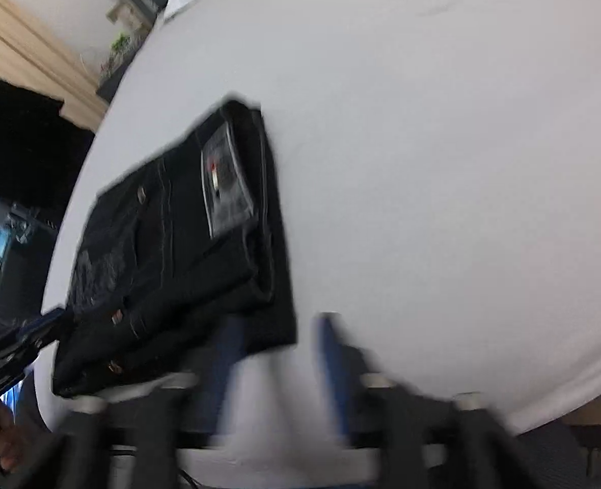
The spot at (296, 78) nearer to the lens than the spot at (15, 293)?
Answer: Yes.
What's the depth of the spot at (25, 262) in this frame (centimetres)?
Answer: 113.5
Could you check which is nearer to the camera, the spot at (454, 43) or the spot at (284, 477)?
Answer: spot at (284, 477)
farther from camera: the spot at (33, 289) or the spot at (80, 470)?
Answer: spot at (33, 289)
